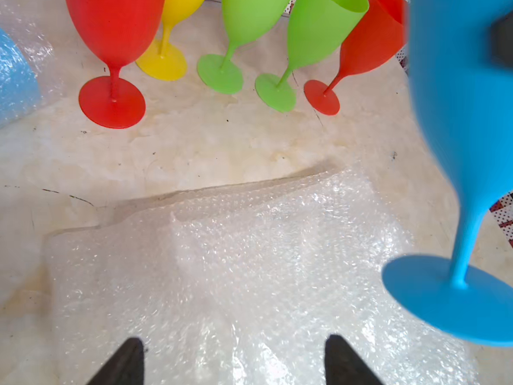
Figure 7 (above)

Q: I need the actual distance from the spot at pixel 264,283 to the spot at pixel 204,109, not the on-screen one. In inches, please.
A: 9.1 inches.
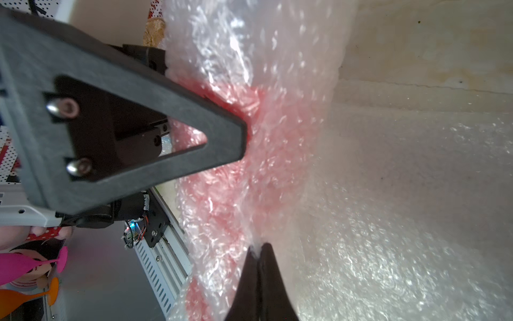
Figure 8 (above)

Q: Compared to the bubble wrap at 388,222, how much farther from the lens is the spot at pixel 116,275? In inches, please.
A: 9.3 inches.
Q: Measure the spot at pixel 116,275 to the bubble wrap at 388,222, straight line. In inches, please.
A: 22.9 inches.
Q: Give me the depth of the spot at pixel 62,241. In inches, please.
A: 24.5 inches.
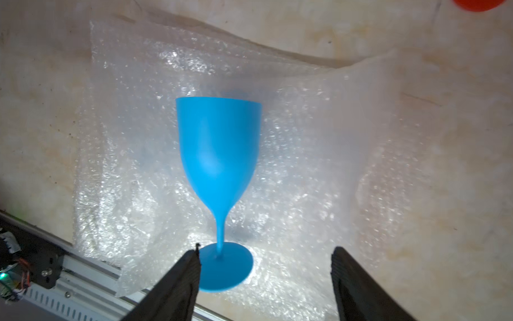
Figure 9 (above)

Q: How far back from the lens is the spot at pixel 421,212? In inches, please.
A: 9.4 inches.
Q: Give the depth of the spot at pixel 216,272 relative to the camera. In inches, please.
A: 7.5 inches.
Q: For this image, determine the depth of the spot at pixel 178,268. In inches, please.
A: 3.2 inches.
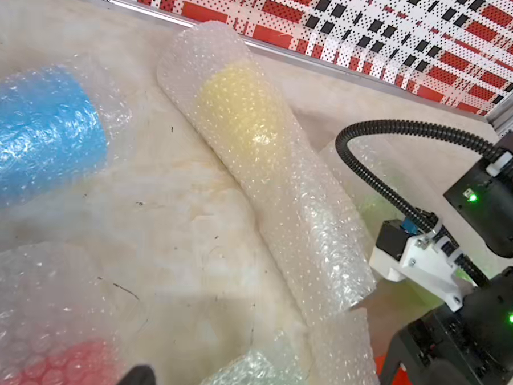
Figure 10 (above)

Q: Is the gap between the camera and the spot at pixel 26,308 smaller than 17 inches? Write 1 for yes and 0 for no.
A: 1
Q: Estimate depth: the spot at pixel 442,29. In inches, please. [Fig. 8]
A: 8.8 inches.
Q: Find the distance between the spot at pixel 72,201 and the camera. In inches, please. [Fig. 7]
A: 10.7 inches.
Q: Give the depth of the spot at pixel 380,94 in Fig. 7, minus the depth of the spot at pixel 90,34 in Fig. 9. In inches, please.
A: 14.1 inches.
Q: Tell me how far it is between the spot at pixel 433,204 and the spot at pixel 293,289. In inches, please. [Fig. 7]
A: 13.8 inches.
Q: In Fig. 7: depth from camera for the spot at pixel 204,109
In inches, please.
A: 15.7 inches.
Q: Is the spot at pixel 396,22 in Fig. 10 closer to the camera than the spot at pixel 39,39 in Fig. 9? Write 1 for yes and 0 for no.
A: 0
